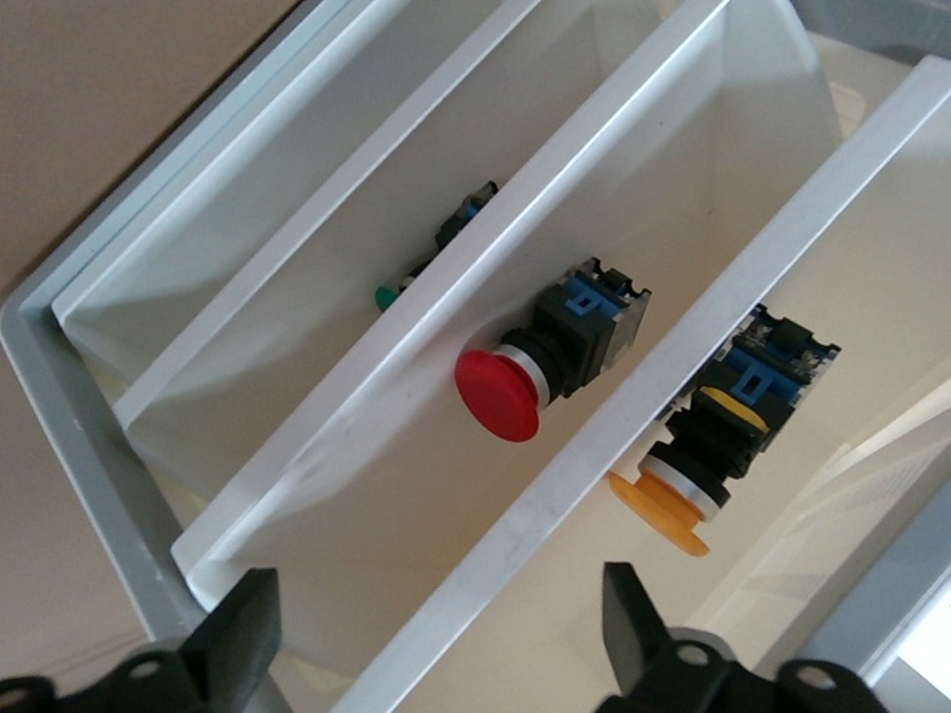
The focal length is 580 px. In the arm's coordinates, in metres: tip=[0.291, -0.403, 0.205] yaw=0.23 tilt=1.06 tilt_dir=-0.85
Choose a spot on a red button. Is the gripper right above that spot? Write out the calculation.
Red button: pixel (505, 389)
Spot straight below the gripper: (346, 460)
Gap right in the image: about 0.057 m
Gap up in the image: about -0.001 m
Image right, in the arm's axes = (cos(yaw), sin(yaw)) = (cos(0.23), sin(0.23)) = (0.974, 0.228)
Image up, in the arm's axes = (-sin(yaw), cos(yaw)) = (-0.228, 0.974)
Move = gap right * image right + gap up * image up = 0.057 * (0.974, 0.228) + (-0.001) * (-0.228, 0.974) = (0.056, 0.012) m
Goal = tip + move = (0.291, -0.403) + (0.056, 0.012) = (0.347, -0.391) m
Distance to move = sqrt(0.056^2 + 0.012^2) = 0.057 m
Lined up (within 0.02 m)? 0.057 >= 0.02, so no
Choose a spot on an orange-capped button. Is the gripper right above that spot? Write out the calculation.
Orange-capped button: pixel (672, 498)
Spot straight below the gripper: (346, 460)
Gap right in the image: about 0.074 m
Gap up in the image: about -0.009 m
Image right, in the arm's axes = (cos(yaw), sin(yaw)) = (cos(0.23), sin(0.23)) = (0.974, 0.228)
Image up, in the arm's axes = (-sin(yaw), cos(yaw)) = (-0.228, 0.974)
Move = gap right * image right + gap up * image up = 0.074 * (0.974, 0.228) + (-0.009) * (-0.228, 0.974) = (0.074, 0.008) m
Goal = tip + move = (0.291, -0.403) + (0.074, 0.008) = (0.365, -0.395) m
Distance to move = sqrt(0.074^2 + 0.008^2) = 0.074 m
Lined up (within 0.02 m)? 0.074 >= 0.02, so no
